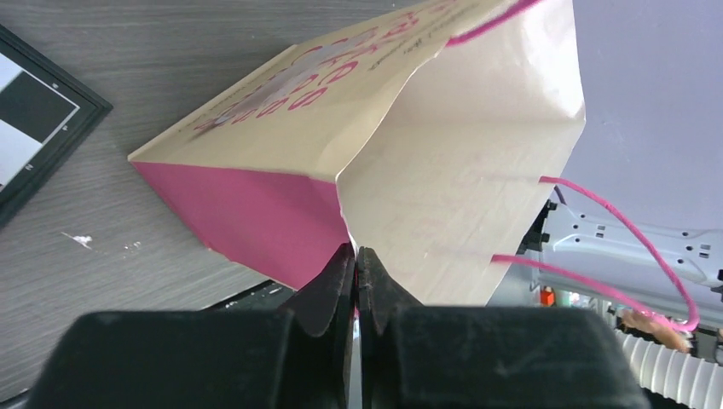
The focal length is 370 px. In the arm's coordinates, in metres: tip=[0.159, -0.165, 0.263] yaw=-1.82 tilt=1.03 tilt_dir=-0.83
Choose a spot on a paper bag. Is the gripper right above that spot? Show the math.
Paper bag: at (387, 165)
Going straight down, the gripper lands at: (309, 241)
Gap right in the picture ≈ 0.150 m
Gap up in the picture ≈ 0.042 m
Picture right, in the arm's axes = (cos(yaw), sin(yaw)) = (cos(-1.82), sin(-1.82)) = (-0.247, -0.969)
Picture up, in the arm's axes = (-sin(yaw), cos(yaw)) = (0.969, -0.247)
Move = gap right * picture right + gap up * picture up = 0.150 * (-0.247, -0.969) + 0.042 * (0.969, -0.247) = (0.004, -0.156) m
Target = tip + move = (0.159, -0.165) + (0.004, -0.156) = (0.163, -0.321) m
Distance to move = sqrt(0.004^2 + (-0.156)^2) = 0.156 m
Lined up (within 0.02 m)? 0.156 >= 0.02, so no
